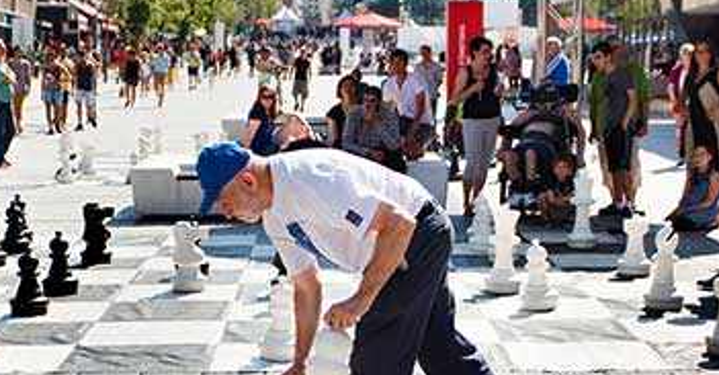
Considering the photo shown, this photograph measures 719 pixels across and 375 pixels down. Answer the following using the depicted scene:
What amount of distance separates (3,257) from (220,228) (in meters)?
2.85

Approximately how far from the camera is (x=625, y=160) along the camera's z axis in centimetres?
1306

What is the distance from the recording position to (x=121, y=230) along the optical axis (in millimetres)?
12089

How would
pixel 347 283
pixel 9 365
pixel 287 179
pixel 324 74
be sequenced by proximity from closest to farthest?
pixel 287 179 < pixel 9 365 < pixel 347 283 < pixel 324 74

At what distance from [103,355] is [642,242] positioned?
4581mm

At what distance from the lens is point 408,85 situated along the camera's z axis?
1536 cm

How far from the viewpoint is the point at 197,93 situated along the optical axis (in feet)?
146

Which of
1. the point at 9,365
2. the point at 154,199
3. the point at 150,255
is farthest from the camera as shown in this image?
the point at 154,199

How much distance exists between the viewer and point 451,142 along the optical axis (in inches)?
698

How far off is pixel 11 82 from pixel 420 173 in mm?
7622

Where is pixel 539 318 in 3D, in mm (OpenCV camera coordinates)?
(1169, 854, 8107)

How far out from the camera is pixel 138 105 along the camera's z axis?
36.1 m

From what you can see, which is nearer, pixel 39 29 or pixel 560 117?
pixel 560 117

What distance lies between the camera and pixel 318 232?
404 centimetres

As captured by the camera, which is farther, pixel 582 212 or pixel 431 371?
pixel 582 212

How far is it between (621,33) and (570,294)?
40579 mm

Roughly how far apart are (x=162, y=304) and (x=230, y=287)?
74 centimetres

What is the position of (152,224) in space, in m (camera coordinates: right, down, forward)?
(-2.12, 0.38, 12.51)

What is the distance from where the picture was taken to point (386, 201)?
4.00 metres

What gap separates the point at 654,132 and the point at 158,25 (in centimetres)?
4418

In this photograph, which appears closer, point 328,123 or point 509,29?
point 328,123

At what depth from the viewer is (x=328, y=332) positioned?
411 centimetres

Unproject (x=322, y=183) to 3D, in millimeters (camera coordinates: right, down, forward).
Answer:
(-119, -13, 3965)
